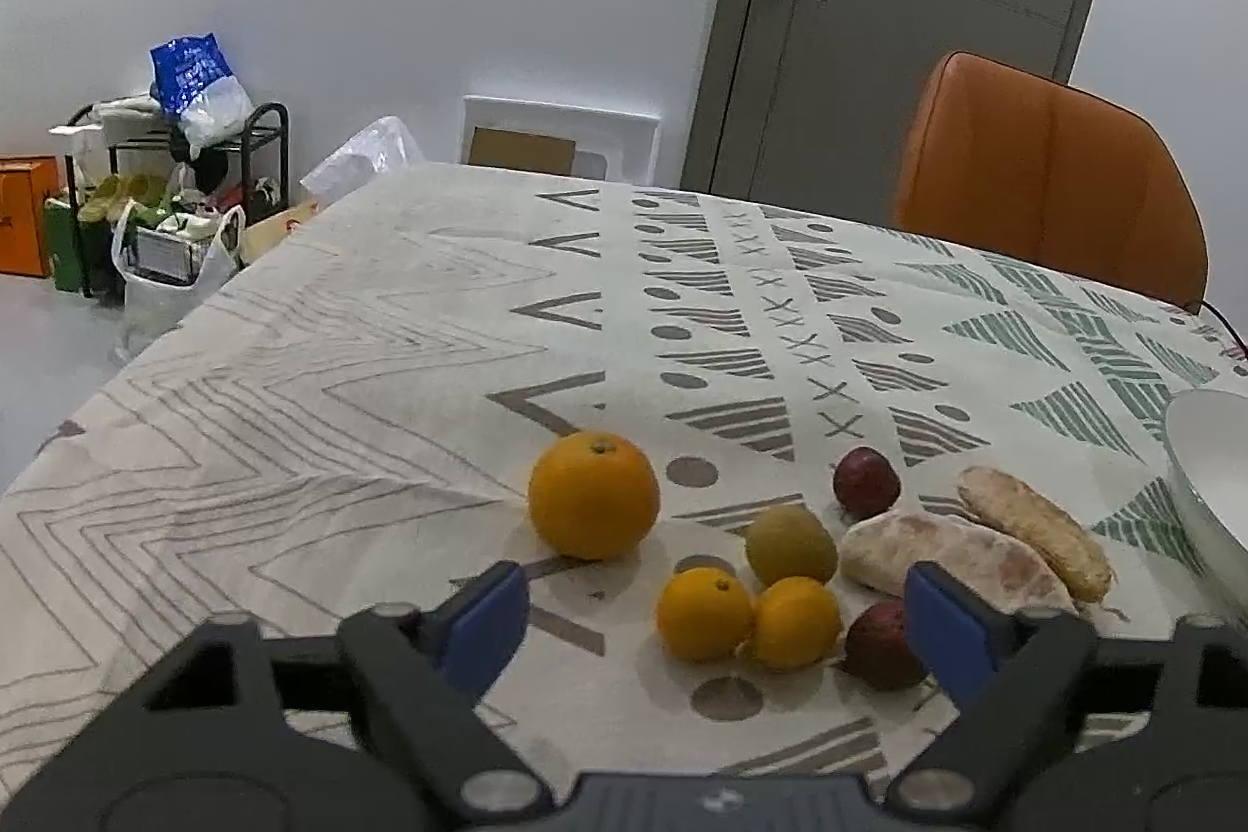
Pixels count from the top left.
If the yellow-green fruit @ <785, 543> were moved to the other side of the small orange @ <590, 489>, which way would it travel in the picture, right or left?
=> Left
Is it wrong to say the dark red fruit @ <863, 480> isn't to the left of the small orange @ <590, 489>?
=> No
